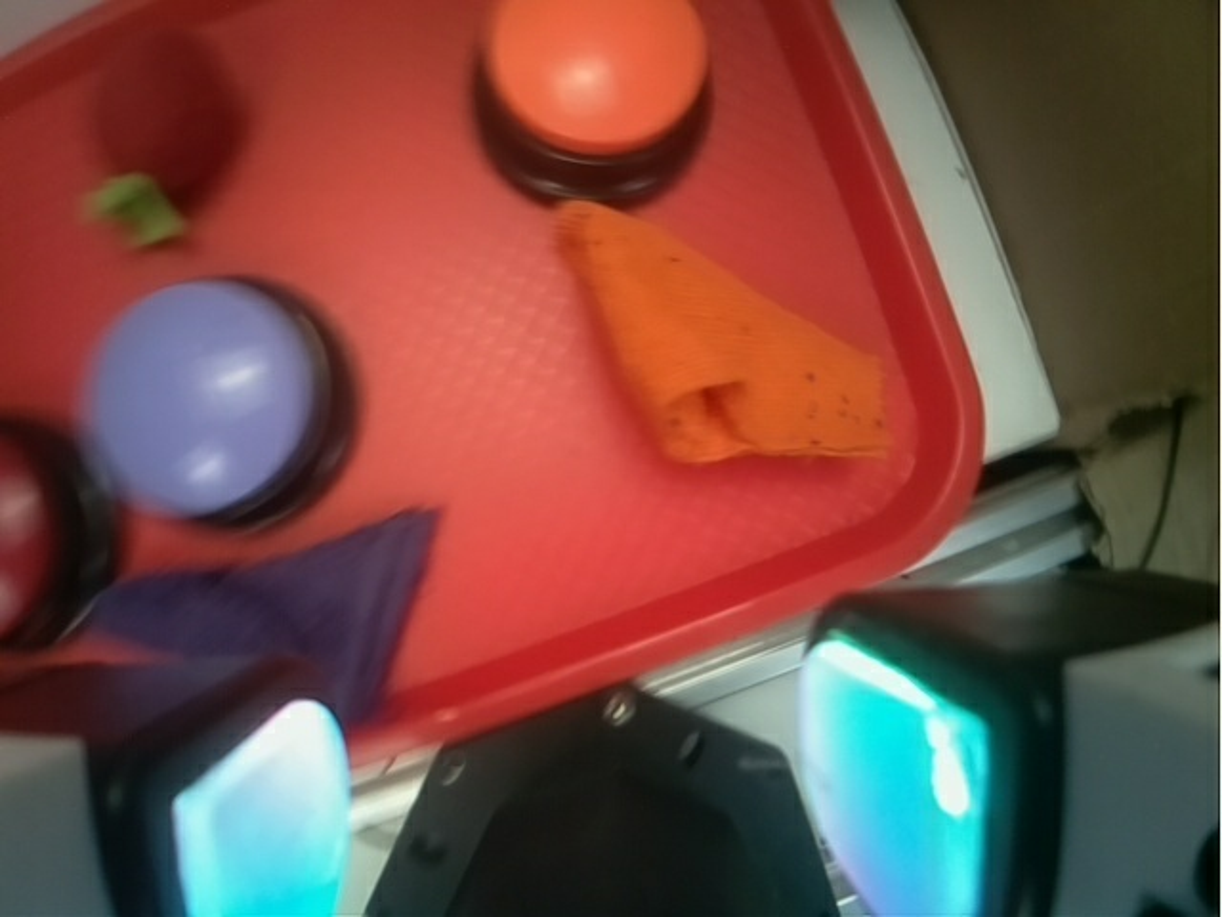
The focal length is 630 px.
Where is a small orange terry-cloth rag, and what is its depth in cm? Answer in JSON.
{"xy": [732, 377], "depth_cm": 17.1}
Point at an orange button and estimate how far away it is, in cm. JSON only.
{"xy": [596, 75], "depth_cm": 20.0}
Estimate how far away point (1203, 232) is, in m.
0.17
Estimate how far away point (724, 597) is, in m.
0.23
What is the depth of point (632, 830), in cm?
18.4
